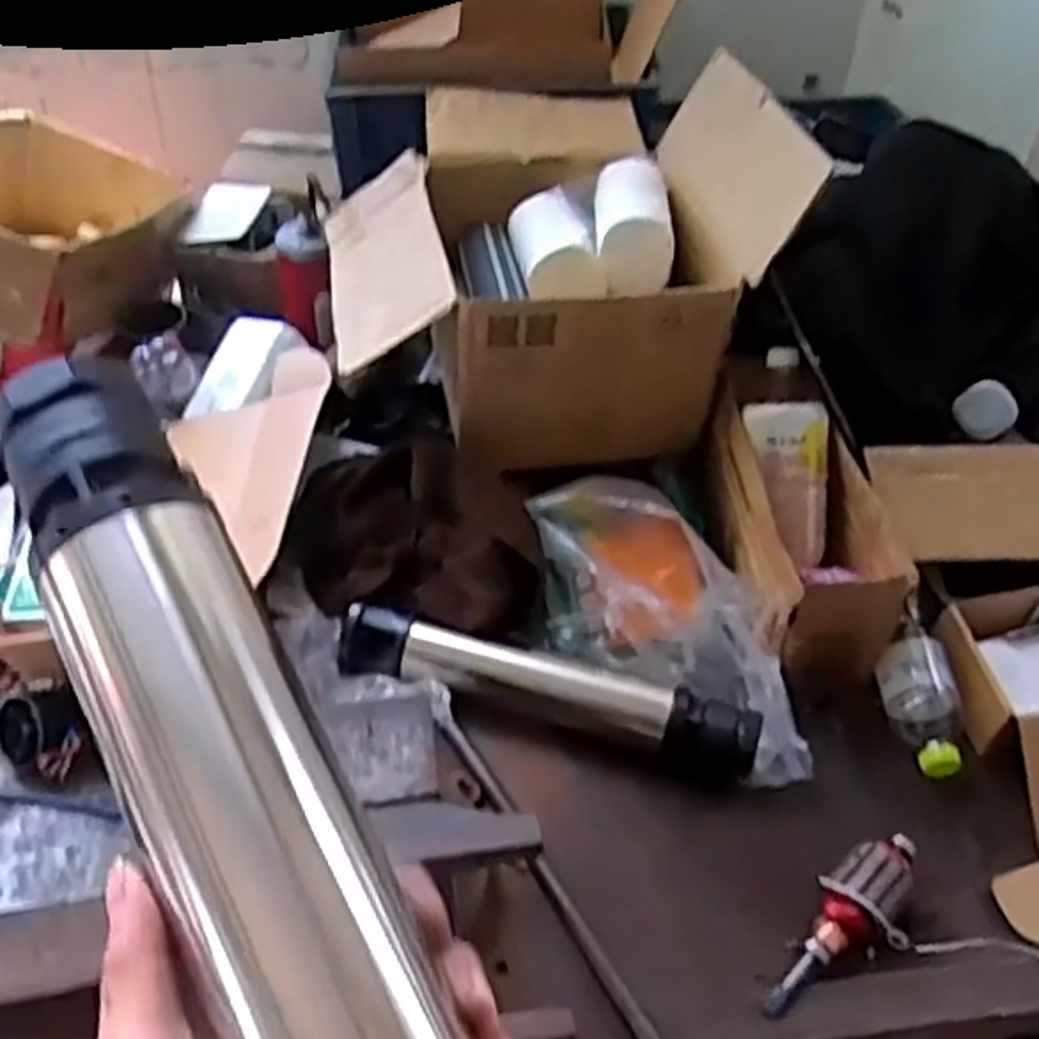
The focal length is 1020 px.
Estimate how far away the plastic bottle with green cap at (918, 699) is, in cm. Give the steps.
Opposite edges: (906, 627), (956, 773)
Physical size ≈ 13.7 cm
Size in the image = √((956 - 906)² + (773 - 627)²) = 154 px
Distance = focal length × physical size / size in the image = 1020 × 13.7 / 154 = 90.7 cm
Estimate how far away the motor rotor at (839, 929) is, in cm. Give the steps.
Opposite edges: (907, 836), (769, 1017)
Physical size ≈ 17.2 cm
Size in the image = √((907 - 769)² + (1017 - 836)²) = 228 px
Distance = focal length × physical size / size in the image = 1020 × 17.2 / 228 = 76.9 cm
